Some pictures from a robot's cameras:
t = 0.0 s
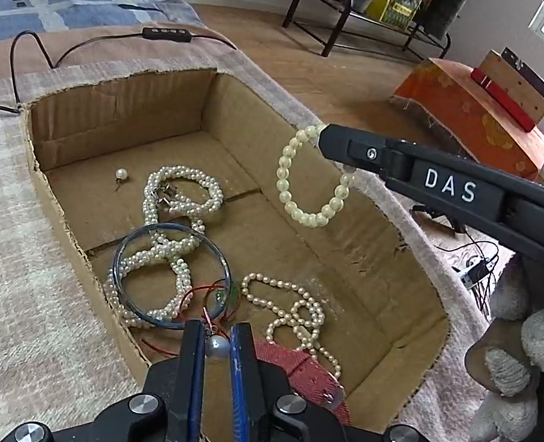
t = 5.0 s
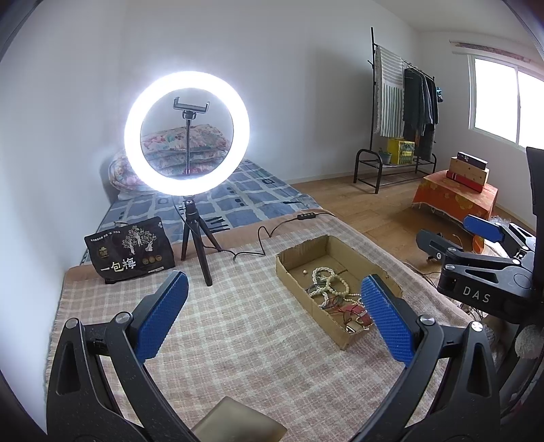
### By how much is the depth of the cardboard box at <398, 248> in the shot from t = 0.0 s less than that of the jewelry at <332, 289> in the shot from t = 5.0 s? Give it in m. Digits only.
0.192

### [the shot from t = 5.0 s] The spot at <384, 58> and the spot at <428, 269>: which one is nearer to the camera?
spot at <428, 269>

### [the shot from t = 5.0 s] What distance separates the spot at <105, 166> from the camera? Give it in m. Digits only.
0.898

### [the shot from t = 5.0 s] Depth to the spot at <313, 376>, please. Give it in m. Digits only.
0.266

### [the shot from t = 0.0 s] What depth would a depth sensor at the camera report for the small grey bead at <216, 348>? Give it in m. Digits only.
0.112

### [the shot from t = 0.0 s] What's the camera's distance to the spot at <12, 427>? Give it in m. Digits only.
0.122

